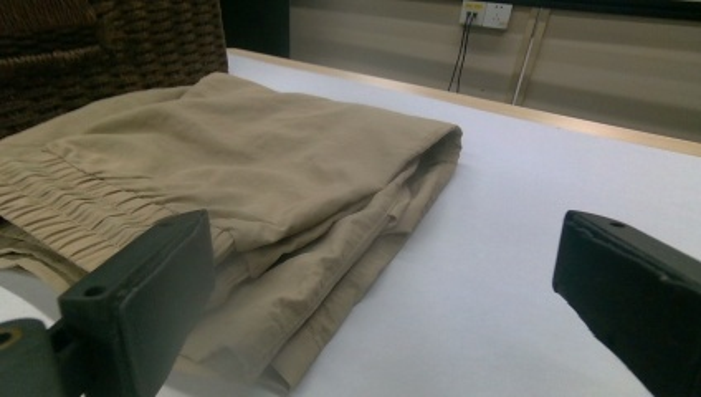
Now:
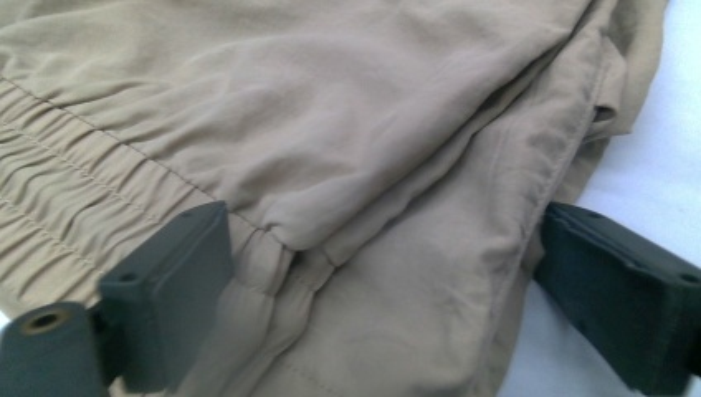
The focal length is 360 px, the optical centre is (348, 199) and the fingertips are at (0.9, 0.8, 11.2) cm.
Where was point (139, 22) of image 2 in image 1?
[155, 146]
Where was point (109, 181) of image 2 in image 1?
[127, 209]
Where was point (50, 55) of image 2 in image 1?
[95, 155]
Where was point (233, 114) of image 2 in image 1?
[207, 195]
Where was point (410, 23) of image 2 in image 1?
[316, 170]
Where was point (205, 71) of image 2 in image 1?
[192, 179]
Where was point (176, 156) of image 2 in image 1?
[169, 204]
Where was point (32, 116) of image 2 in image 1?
[82, 181]
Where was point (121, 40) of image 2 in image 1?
[142, 154]
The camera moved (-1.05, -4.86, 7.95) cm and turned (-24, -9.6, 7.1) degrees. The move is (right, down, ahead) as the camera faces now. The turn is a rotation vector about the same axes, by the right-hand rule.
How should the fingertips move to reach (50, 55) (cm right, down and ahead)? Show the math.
In image 1: (95, 155)
Lens distortion: small
With the camera's turn undone = (95, 155) rotated by (24, 9.6, -7.1) degrees = (139, 29)
Shift in x = 139 - 50 = 89 px
Pixels from centre = 139 - 348 = -209 px
Depth = (focal length * move right - pixels from centre * move ahead) / shift = (360 * (-1.05) - (-209) * 7.95) / 89 = (-378 - (-1661.55)) / 89 = 1283.55 / 89 = 14.4 cm
Right of the camera ~ -12.1 cm
Down from the camera ~ -5.8 cm
Offset = (right, down, depth) - fingertips = (-12.1, -5.8, 14.4) - (0.9, 0.8, 11.2) = (-13.0, -6.6, 3.2) cm
Is that point where the fingertips would close? no
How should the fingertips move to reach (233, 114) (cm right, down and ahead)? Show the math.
In image 1: (207, 195)
Lens distortion: small
With the camera's turn undone = (207, 195) rotated by (24, 9.6, -7.1) degrees = (255, 54)
Shift in y = 54 - 114 = -60 px
Pixels from centre = 54 - 199 = -145 px
Depth = (focal length * move down - pixels from centre * move ahead) / shift = (360 * (-4.86) - (-145) * 7.95) / (-60) = (-1749.6 - (-1152.75)) / (-60) = -596.85 / (-60) = 9.9 cm
Right of the camera = (x - centre x) * depth / focal length = (233 - 348) * 9.9 / 360 = -3.2 cm
Down from the camera = (y - centre y) * depth / focal length = (114 - 199) * 9.9 / 360 = -2.3 cm
Offset = (right, down, depth) - fingertips = (-3.2, -2.3, 9.9) - (0.9, 0.8, 11.2) = (-4.1, -3.1, -1.3) cm
Is that point where the fingertips would close? no
